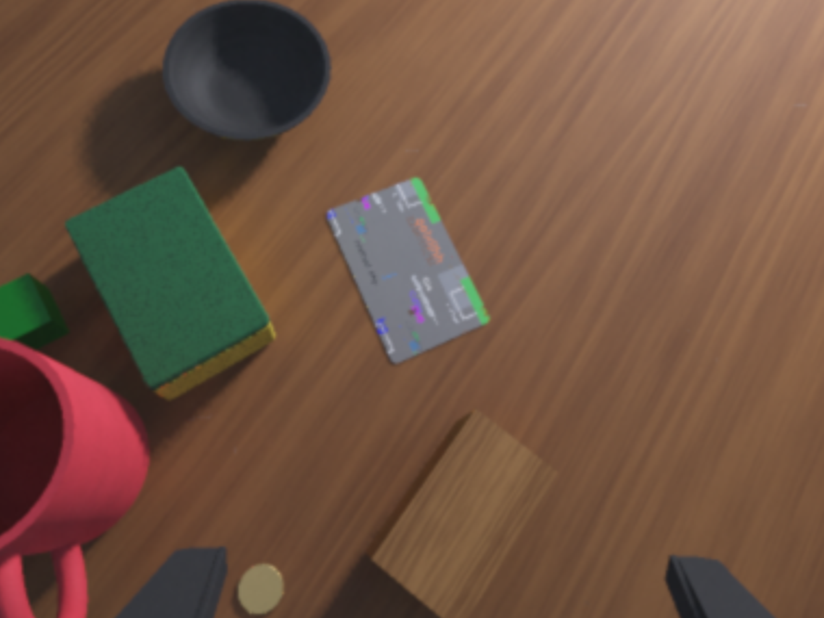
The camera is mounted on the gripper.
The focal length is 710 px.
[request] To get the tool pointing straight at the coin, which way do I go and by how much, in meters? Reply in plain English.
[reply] Shift 0.071 m to the left and 0.152 m down.
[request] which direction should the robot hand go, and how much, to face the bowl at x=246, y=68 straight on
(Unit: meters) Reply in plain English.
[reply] About 0.097 m to the left and 0.037 m up.
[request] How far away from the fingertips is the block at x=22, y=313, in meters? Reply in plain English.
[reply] About 0.255 m.
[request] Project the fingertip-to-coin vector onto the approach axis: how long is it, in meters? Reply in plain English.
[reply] The coin: 0.130 m.
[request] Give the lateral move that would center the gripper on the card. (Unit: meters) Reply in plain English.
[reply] Approximately 0.010 m to the left.
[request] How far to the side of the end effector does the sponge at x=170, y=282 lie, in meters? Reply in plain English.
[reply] Best guess: 0.111 m to the left.
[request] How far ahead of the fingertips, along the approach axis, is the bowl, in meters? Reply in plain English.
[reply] Something like 0.299 m.
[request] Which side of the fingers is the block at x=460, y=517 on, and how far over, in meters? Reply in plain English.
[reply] Approximately 0.012 m to the right.
